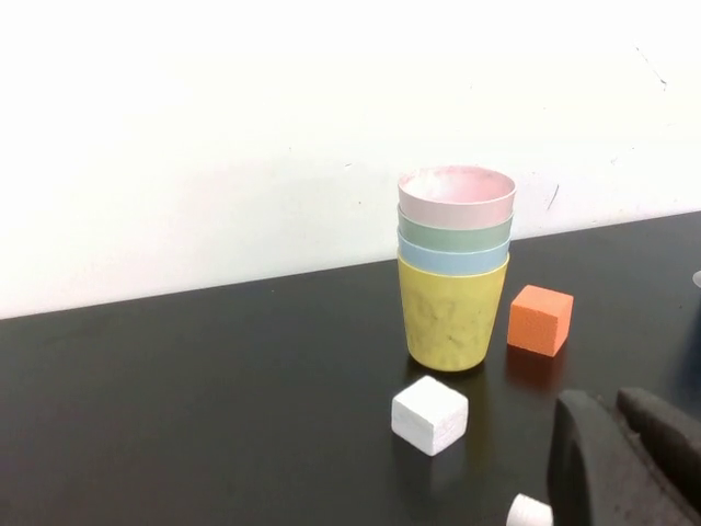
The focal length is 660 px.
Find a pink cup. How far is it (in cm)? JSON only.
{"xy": [432, 205], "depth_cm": 43.9}
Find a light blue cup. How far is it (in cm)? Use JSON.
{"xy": [449, 263], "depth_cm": 45.4}
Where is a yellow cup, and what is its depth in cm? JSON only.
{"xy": [449, 309], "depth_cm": 47.5}
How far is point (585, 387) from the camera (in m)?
0.50
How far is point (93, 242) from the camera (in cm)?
59.2
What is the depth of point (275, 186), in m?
0.63
